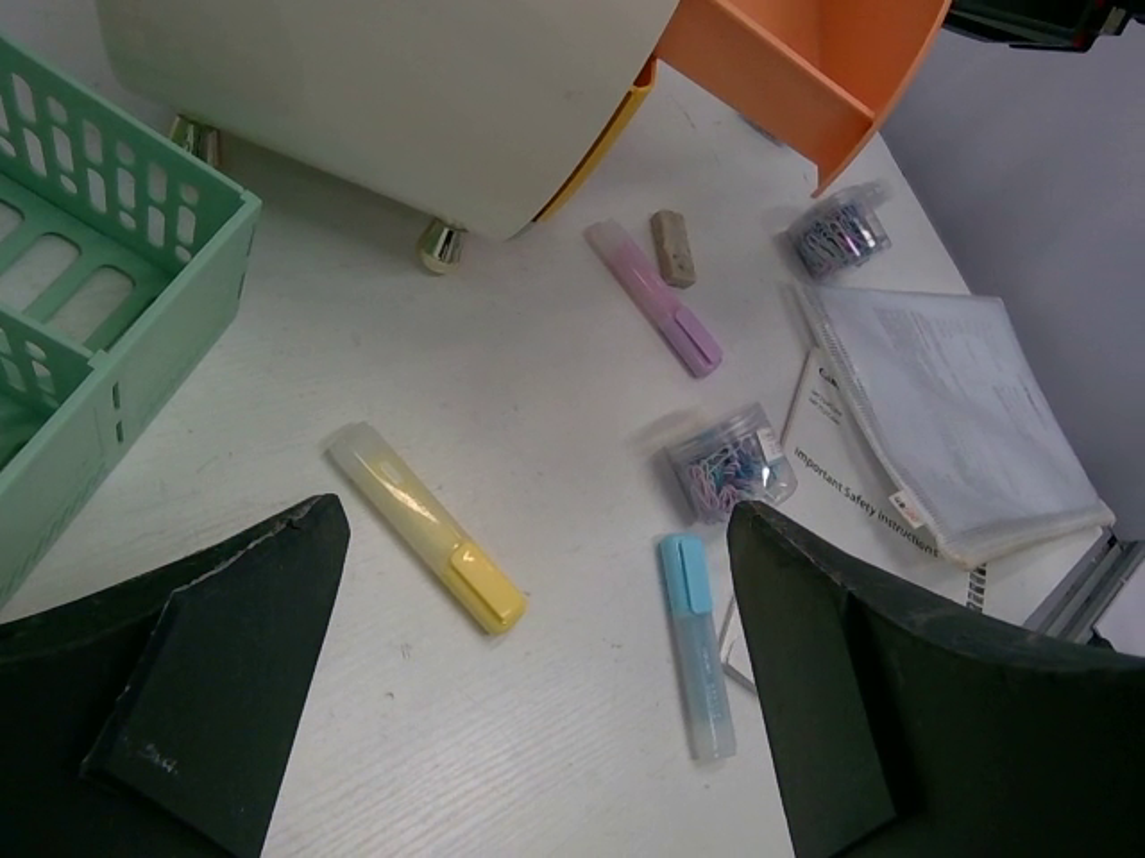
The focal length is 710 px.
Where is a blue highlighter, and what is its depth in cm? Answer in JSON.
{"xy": [695, 644], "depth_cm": 37.3}
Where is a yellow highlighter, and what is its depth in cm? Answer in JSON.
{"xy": [430, 555], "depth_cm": 31.9}
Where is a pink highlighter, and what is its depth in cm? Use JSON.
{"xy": [662, 304], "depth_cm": 44.5}
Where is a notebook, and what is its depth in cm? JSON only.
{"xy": [958, 420], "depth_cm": 56.5}
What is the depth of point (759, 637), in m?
0.127
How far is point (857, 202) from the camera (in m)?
0.527
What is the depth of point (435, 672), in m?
0.313
